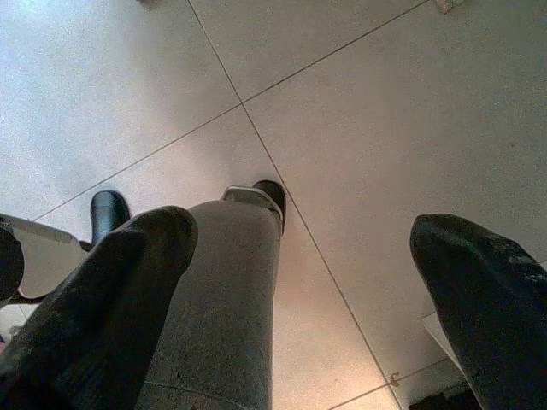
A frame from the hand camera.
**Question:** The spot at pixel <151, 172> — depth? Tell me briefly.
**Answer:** 24.2 in from the camera.

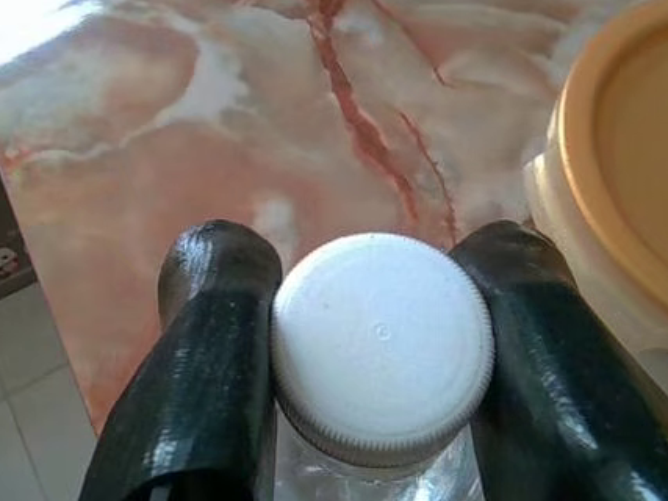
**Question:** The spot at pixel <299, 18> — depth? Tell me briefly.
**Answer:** 10.7 in from the camera.

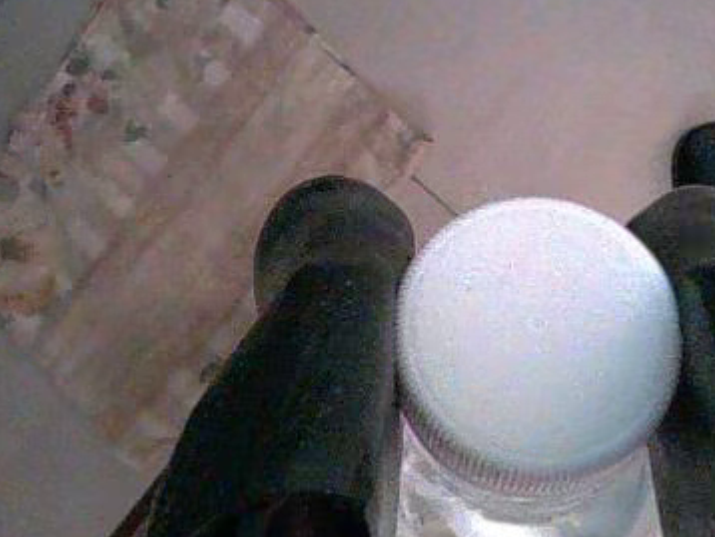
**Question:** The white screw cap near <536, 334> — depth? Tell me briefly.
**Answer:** 3.0 in from the camera.

